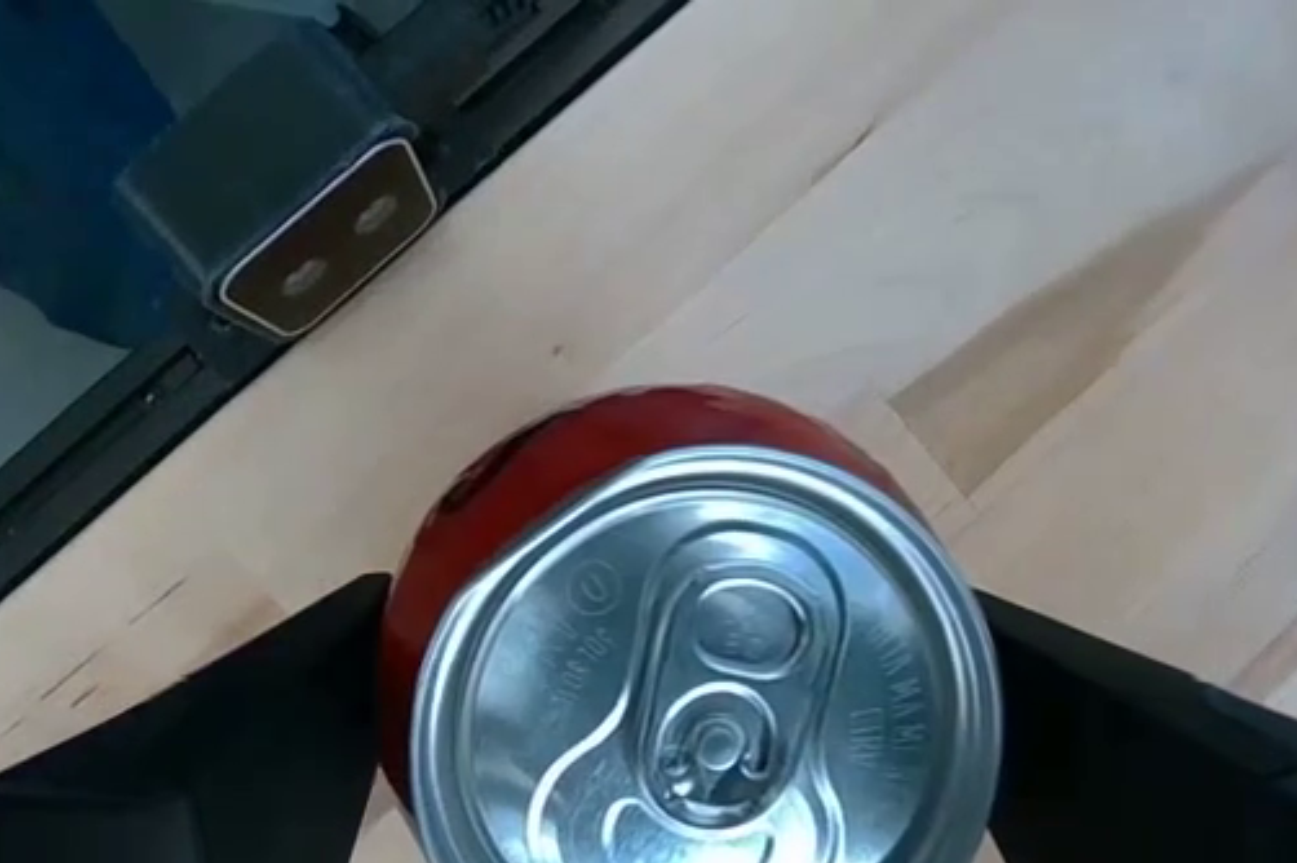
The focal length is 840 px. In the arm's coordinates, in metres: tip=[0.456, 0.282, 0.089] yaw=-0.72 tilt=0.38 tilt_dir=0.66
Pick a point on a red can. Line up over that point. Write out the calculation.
Red can: at (701, 698)
Spot straight below the gripper: (681, 604)
Error right in the image: about -0.004 m
Error up in the image: about -0.003 m
Image right, in the arm's axes = (cos(yaw), sin(yaw)) = (cos(-0.72), sin(-0.72)) = (0.752, -0.659)
Image up, in the arm's axes = (-sin(yaw), cos(yaw)) = (0.659, 0.752)
Move = error right * image right + error up * image up = -0.004 * (0.752, -0.659) + (-0.003) * (0.659, 0.752) = (-0.005, 0.000) m
New position = tip + move = (0.456, 0.282) + (-0.005, 0.000) = (0.451, 0.282) m
Length of the move = sqrt((-0.005)^2 + 0.000^2) = 0.005 m
Lined up before the move (within 0.02 m)? 0.005 < 0.02, so yes
